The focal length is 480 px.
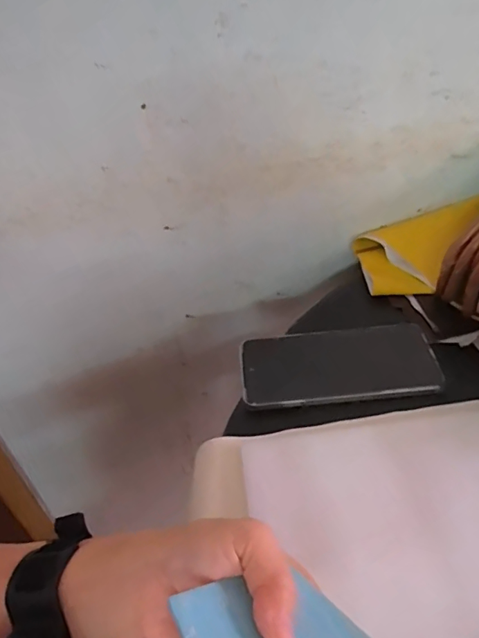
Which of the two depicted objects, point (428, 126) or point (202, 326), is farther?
point (202, 326)

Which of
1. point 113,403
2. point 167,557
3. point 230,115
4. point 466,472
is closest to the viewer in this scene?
point 167,557

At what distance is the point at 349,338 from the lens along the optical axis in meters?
0.427

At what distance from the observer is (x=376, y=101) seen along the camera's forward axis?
1.618 ft

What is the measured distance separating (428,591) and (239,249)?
388 mm

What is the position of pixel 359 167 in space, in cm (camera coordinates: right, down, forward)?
(13.4, -16.9, 53.7)

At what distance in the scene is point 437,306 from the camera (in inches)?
18.09

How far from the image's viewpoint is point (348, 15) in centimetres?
44.7

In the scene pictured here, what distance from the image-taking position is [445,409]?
0.373m

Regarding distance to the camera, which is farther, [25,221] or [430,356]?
[25,221]

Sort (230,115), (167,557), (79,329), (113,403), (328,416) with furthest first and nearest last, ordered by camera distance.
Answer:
(113,403) > (79,329) > (230,115) > (328,416) > (167,557)

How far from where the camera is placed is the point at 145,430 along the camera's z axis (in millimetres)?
693

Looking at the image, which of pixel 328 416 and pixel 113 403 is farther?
pixel 113 403

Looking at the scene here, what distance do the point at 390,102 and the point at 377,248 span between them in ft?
0.504

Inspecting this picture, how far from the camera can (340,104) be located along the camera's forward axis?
486mm

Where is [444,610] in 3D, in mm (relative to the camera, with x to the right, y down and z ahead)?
(115, 164, 270)

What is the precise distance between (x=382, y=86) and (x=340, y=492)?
394 millimetres

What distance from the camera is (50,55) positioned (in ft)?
1.152

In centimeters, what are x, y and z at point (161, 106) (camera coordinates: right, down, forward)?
(-7.1, -19.3, 43.6)

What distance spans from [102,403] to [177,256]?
0.247 metres

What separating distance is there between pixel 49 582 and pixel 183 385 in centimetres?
41.0

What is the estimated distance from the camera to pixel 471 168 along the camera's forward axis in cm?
55.4

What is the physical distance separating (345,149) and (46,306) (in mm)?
380
